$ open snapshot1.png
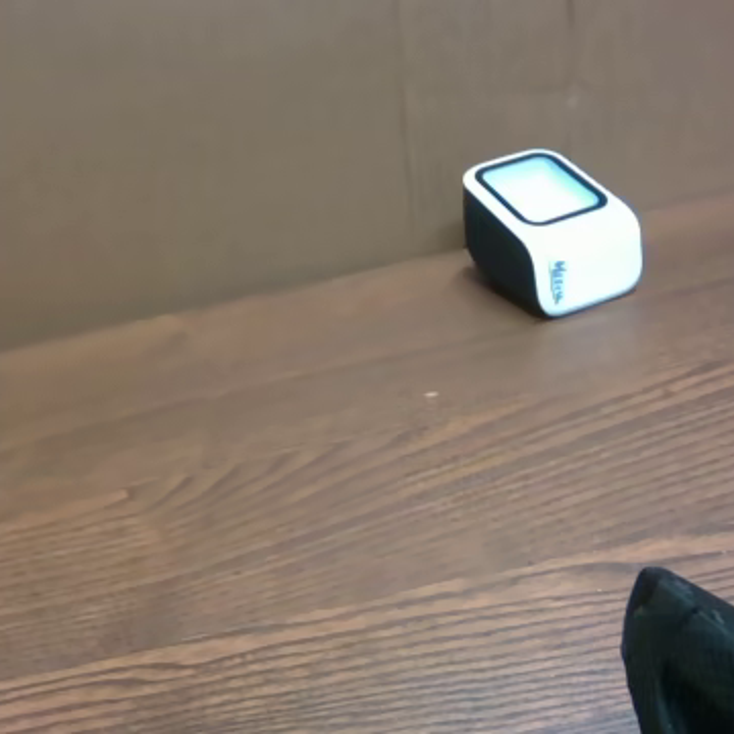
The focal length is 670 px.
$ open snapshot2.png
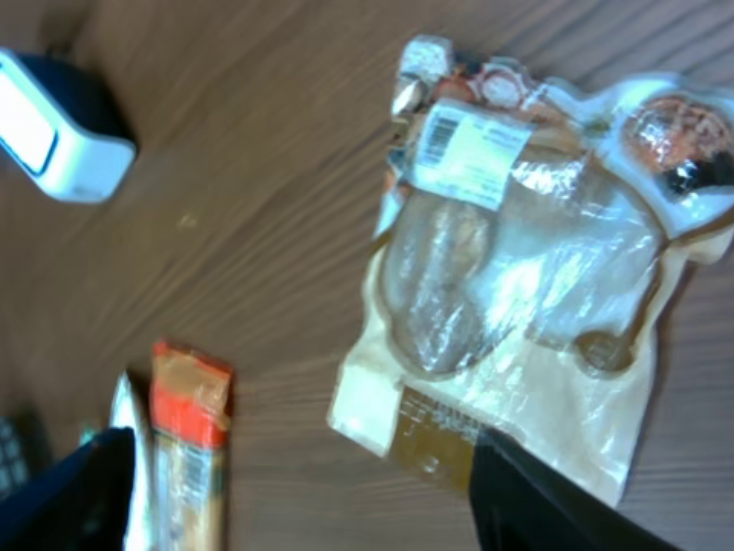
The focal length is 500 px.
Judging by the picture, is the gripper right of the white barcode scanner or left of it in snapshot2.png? right
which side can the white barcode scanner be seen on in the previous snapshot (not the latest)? right
